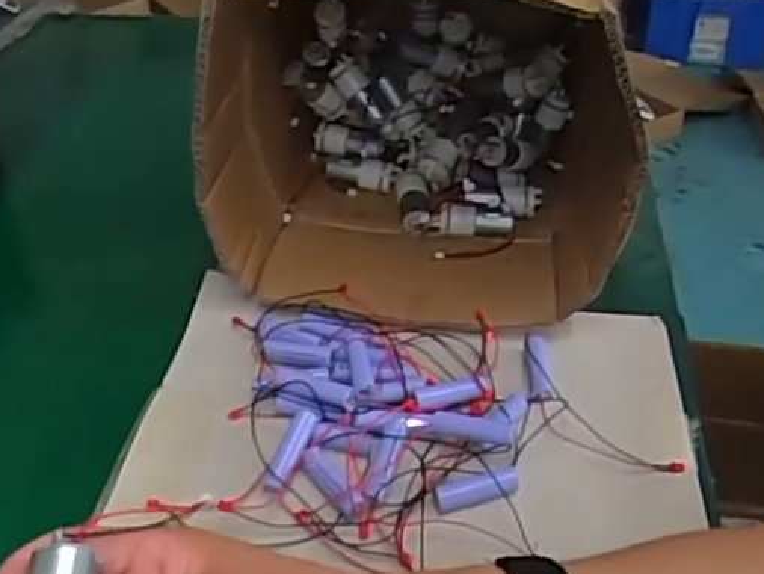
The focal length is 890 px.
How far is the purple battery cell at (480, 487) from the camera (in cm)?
49.7
